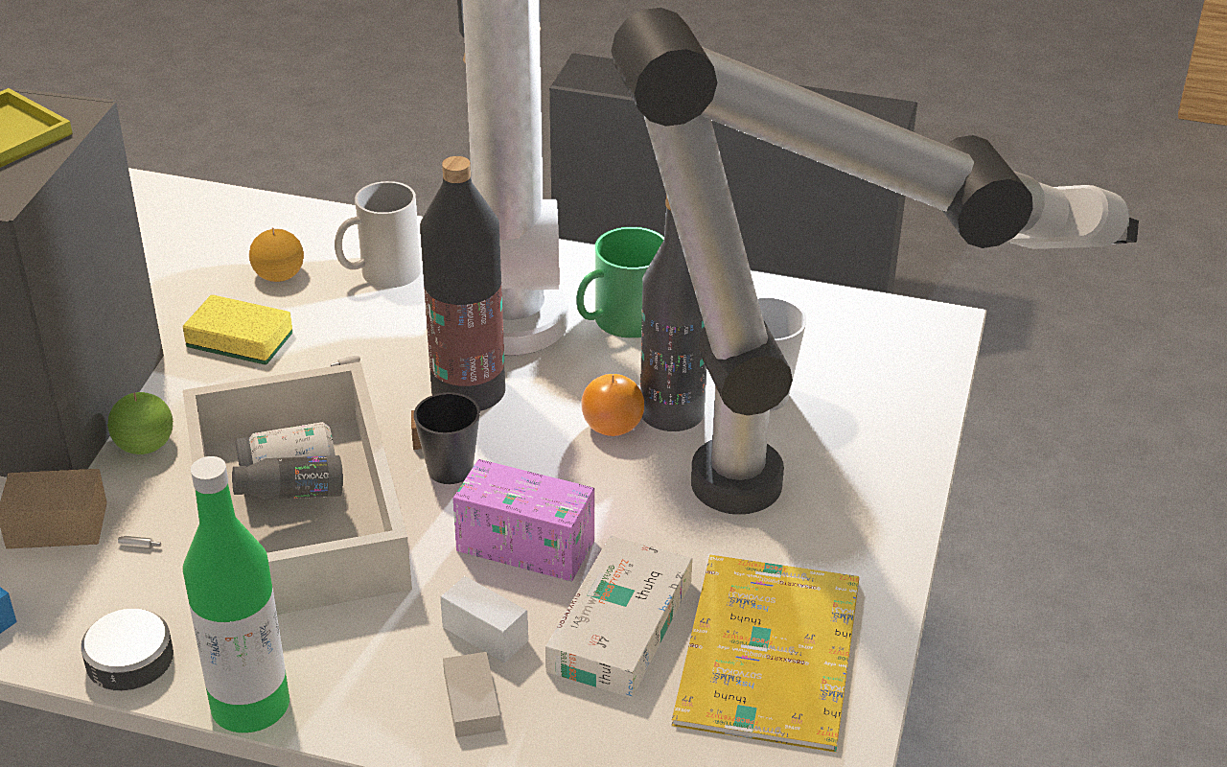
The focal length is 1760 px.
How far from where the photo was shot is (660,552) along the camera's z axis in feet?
5.984

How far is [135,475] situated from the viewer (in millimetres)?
1969

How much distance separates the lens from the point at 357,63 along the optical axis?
4434 mm

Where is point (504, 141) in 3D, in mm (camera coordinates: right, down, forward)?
(-123, -274, 1997)

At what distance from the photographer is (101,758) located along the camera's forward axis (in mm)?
2689

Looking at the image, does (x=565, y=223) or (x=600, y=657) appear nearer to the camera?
(x=600, y=657)

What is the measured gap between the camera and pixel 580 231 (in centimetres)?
345.6

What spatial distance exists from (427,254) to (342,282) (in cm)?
35.3

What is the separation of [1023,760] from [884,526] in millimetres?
955

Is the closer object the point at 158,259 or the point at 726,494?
the point at 726,494

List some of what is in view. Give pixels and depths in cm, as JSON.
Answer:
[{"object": "mug", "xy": [384, 235], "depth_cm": 220.6}, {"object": "bottle", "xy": [290, 477], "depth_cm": 185.2}]

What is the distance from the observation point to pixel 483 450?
2007mm

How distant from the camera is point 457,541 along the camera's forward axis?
73.45 inches

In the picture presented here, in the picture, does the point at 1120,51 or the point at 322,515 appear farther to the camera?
the point at 1120,51

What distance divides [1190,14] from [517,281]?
10.435 ft

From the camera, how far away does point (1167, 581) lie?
3.008 metres

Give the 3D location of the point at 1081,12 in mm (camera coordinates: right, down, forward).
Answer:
(1244, -984, 4687)

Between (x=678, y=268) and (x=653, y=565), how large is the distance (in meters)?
0.328
